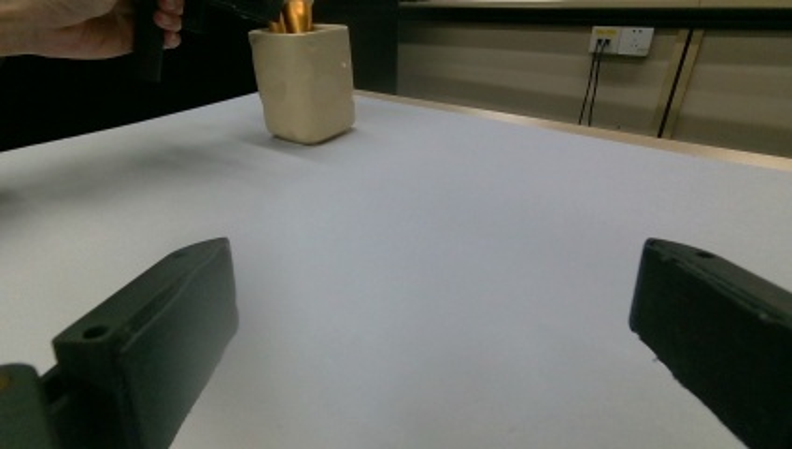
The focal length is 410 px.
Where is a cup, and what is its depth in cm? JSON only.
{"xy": [305, 85], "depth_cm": 39.3}
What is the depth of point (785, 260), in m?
0.232
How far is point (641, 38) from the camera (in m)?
1.224
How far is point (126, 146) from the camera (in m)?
0.450
